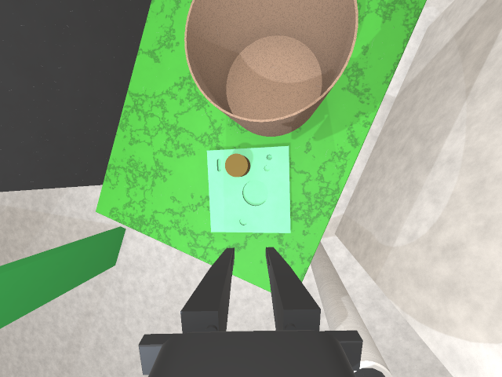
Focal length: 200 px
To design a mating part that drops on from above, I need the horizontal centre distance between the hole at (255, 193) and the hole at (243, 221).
6.4cm
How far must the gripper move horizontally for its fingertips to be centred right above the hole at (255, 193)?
4.1cm
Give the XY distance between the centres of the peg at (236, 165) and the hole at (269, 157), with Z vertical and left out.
6.1cm
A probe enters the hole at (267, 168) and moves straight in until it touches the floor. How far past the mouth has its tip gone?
0.6cm
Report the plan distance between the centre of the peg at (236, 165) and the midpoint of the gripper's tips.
10.3cm
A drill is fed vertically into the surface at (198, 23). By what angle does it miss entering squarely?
87 deg
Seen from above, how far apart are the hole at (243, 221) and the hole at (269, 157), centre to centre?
13.9cm
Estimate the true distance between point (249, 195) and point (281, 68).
25.1cm
